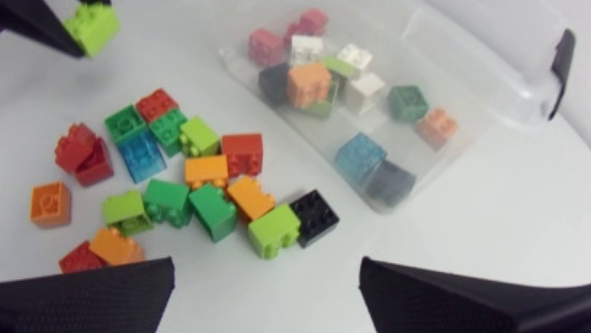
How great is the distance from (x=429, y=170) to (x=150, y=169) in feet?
0.69

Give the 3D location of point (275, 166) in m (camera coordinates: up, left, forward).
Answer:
(0.000, 0.017, 0.283)

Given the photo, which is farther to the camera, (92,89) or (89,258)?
(92,89)

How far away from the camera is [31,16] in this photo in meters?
0.12

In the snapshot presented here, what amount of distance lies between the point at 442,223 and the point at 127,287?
26.9 centimetres

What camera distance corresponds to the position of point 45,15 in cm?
13.3

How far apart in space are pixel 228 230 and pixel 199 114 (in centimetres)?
12.5

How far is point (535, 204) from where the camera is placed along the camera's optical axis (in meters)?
0.30

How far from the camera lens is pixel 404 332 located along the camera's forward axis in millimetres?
73

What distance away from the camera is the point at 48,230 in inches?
8.71

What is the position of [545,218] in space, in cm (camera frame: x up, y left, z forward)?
(-5.5, -28.5, 29.3)

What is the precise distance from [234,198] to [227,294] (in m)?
0.07

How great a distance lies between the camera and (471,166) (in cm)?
31.4

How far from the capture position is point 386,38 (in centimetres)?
15.4

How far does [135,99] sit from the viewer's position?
30.5cm

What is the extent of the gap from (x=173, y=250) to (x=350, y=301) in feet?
0.46

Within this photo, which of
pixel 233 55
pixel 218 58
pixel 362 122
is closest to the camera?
pixel 362 122

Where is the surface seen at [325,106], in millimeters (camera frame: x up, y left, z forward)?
(44, -23, 240)

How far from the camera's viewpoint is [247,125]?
0.991 feet

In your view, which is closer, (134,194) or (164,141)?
(134,194)

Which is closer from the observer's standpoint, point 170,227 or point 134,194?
point 134,194

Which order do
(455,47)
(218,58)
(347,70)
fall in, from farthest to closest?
1. (218,58)
2. (347,70)
3. (455,47)

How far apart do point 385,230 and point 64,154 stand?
10.64 inches
